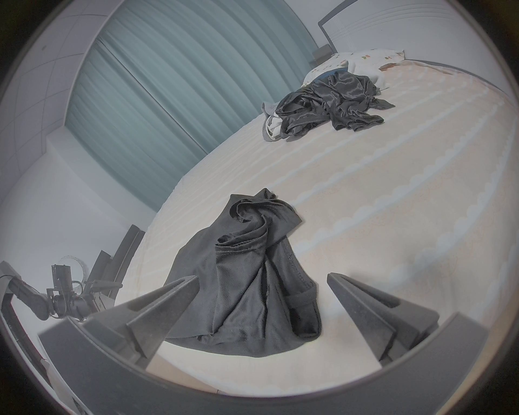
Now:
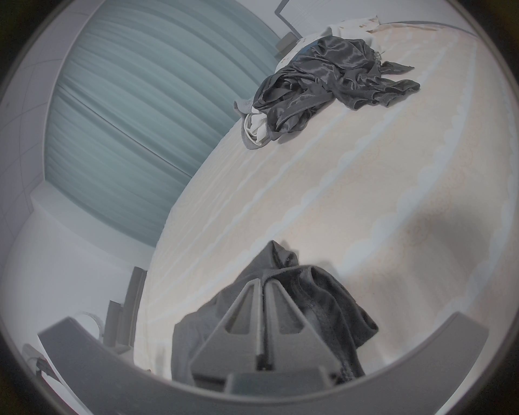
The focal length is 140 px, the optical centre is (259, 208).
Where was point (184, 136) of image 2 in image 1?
[209, 115]
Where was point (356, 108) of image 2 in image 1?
[337, 129]
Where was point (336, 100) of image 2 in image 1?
[330, 120]
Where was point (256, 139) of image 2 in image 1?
[272, 134]
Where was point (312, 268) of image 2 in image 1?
[281, 199]
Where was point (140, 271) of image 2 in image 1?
[137, 230]
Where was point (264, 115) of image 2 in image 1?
[281, 120]
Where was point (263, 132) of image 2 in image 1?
[278, 131]
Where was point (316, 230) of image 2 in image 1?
[289, 187]
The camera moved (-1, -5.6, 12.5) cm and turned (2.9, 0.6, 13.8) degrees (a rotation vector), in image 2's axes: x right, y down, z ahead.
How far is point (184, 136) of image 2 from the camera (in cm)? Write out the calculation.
Same point in image 1: (209, 115)
Lens distortion: too large to triangulate
Depth by eye ~ 122.2 cm
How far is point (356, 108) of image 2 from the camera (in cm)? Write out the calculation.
Same point in image 1: (337, 129)
Lens distortion: too large to triangulate
Depth by eye ~ 14.4 cm
